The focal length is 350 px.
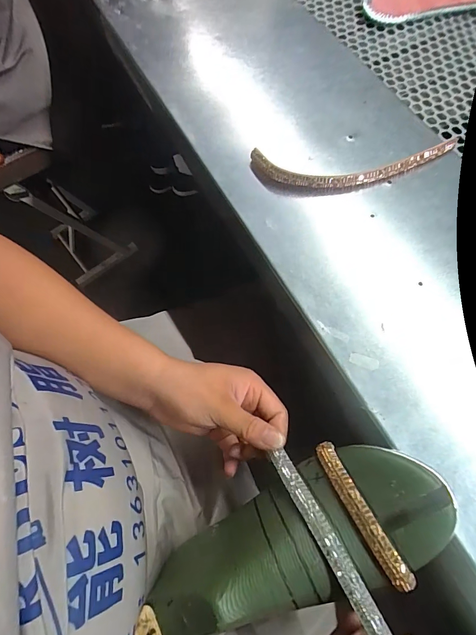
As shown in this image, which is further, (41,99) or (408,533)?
(41,99)

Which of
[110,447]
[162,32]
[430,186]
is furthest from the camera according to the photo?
[162,32]

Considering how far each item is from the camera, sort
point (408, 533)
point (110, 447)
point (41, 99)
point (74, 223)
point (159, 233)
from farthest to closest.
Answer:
point (159, 233), point (74, 223), point (41, 99), point (110, 447), point (408, 533)

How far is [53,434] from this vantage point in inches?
8.67

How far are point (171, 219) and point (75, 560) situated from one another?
1.30m

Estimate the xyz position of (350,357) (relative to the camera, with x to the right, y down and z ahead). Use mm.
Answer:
(92, 32, 285)

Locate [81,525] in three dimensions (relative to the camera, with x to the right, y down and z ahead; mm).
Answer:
(-94, 125, 209)

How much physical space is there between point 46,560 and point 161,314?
31.7 centimetres

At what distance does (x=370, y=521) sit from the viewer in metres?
0.23

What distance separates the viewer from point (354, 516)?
23.6cm

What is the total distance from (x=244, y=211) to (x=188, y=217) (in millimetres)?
1085

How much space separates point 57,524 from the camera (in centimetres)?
19.8

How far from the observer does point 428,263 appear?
31.4 centimetres

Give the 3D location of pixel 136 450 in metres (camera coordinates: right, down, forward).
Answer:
(-0.092, 0.120, 0.317)

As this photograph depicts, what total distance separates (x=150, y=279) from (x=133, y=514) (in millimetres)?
1299

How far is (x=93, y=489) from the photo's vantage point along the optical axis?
0.23 meters

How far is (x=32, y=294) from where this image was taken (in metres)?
0.32

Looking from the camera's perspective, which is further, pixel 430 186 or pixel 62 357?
pixel 430 186

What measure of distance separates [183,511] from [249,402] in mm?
125

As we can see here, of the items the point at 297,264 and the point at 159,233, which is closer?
the point at 297,264

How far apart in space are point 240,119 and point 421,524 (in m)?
0.41

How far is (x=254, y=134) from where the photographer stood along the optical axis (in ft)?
1.25

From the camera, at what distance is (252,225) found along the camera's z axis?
0.33 m
